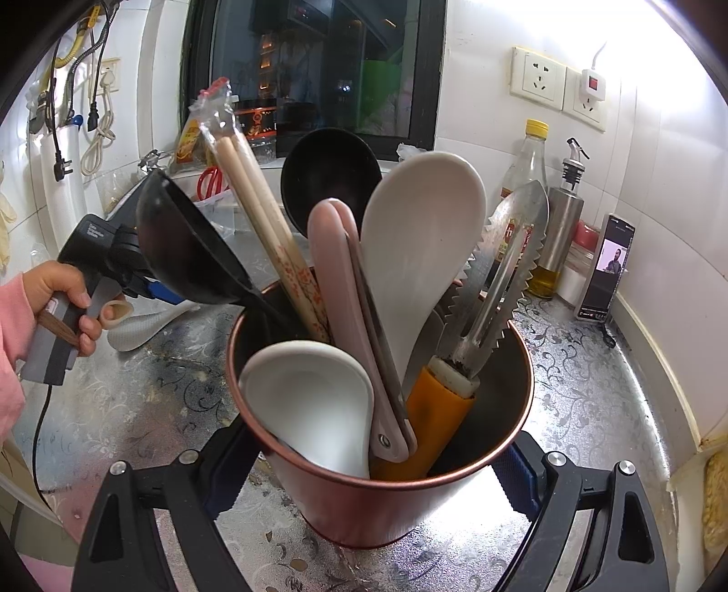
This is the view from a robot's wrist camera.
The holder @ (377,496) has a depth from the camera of 5.6 centimeters.
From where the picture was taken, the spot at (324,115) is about 46.5 centimeters away.
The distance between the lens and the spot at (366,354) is 8.4 centimeters.
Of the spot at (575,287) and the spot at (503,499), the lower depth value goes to the spot at (503,499).
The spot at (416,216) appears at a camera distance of 8.0 centimeters.
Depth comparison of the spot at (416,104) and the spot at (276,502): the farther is the spot at (416,104).
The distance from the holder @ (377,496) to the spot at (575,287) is 44.2 centimeters.
